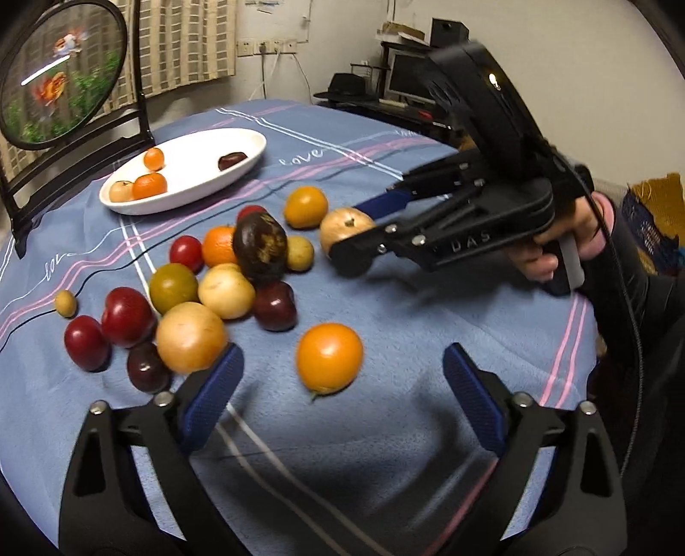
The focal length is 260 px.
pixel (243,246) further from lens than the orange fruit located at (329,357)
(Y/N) Y
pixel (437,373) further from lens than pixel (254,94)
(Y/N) N
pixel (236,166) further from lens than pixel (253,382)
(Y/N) Y
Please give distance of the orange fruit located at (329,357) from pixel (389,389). About 4.5 centimeters apart.
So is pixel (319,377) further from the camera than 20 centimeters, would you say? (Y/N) N
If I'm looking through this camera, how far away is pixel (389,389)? It's roughly 13.9 centimeters from the lens.
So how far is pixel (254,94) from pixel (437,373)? roughly 137.3 centimeters
